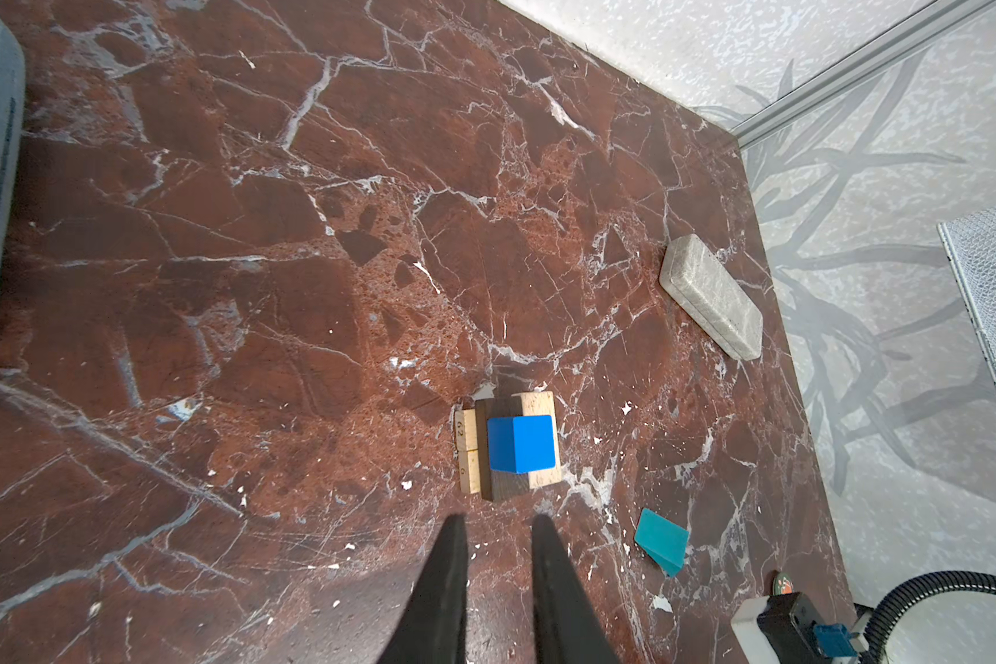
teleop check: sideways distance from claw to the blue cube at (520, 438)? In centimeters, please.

1 centimeter to the right, approximately.

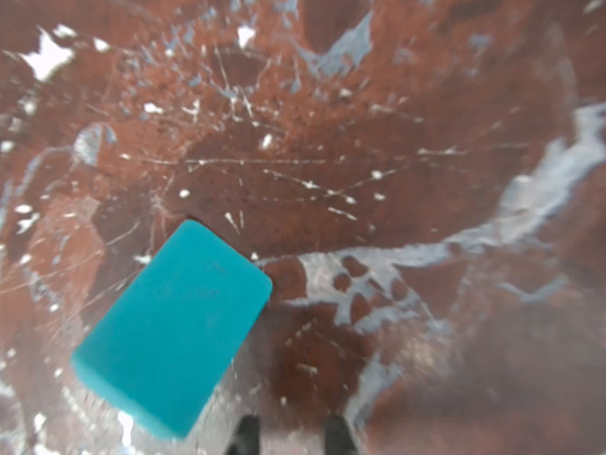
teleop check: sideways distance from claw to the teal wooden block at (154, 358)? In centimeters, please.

3 centimeters to the left, approximately.

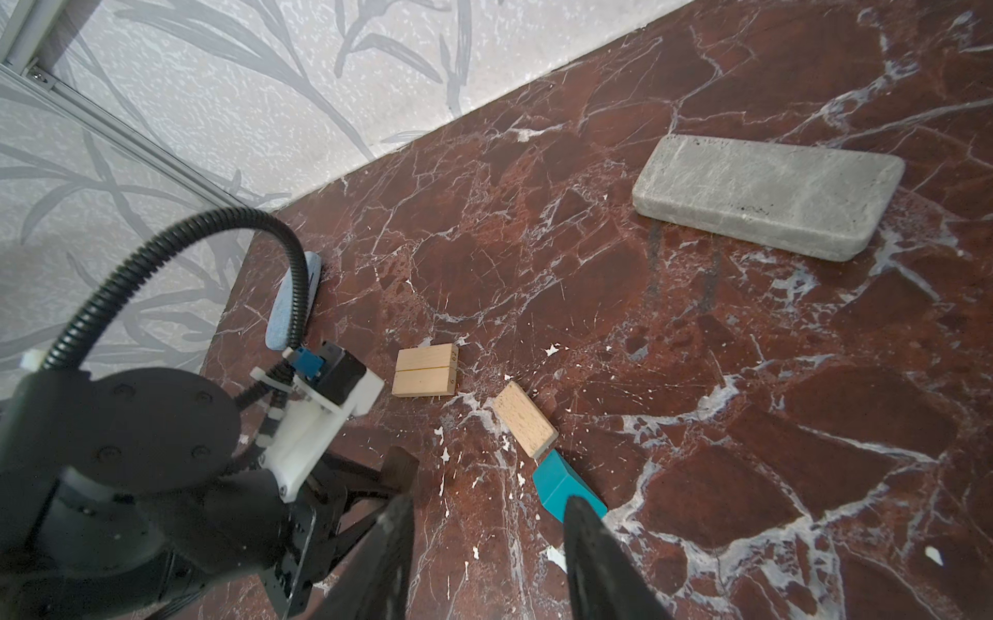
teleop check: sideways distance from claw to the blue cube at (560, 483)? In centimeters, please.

6 centimeters to the right, approximately.

